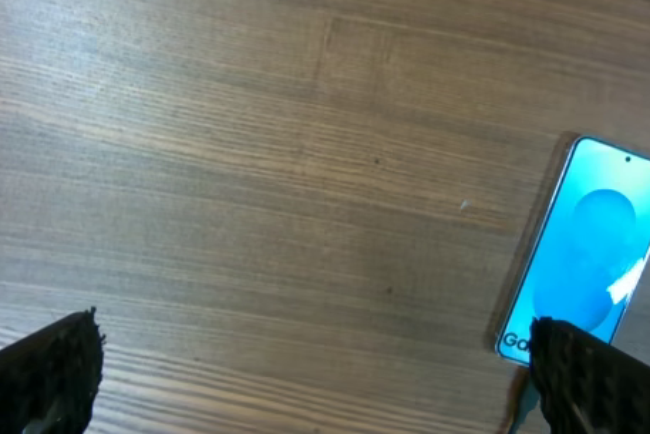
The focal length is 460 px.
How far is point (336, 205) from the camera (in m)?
0.279
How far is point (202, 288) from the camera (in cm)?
28.0
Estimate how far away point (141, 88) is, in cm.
26.8
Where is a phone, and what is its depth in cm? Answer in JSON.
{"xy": [616, 185], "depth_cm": 27.9}
